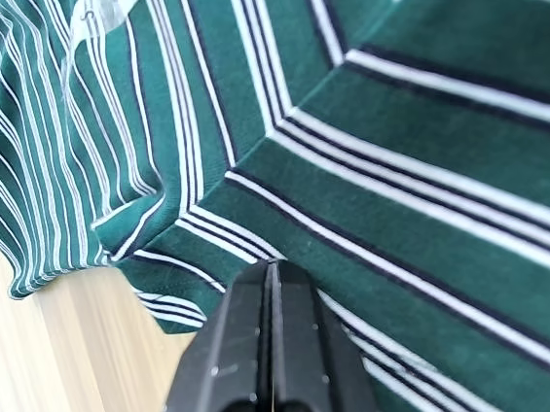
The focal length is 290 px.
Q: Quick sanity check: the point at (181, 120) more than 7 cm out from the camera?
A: yes
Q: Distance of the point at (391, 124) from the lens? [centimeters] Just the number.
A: 6.9
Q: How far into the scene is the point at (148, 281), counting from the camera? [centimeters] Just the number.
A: 12.0
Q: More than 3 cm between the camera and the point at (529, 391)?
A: yes
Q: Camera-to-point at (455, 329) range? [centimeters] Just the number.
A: 6.9
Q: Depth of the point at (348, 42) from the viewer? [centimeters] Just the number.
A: 7.1
